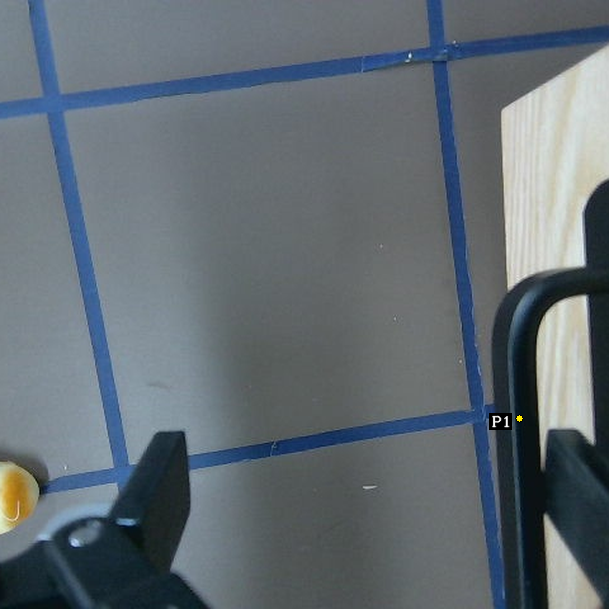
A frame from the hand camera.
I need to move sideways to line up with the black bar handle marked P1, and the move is 1.4 inches to the right.
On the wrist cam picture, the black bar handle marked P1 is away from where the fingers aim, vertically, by 0.5 inches up.
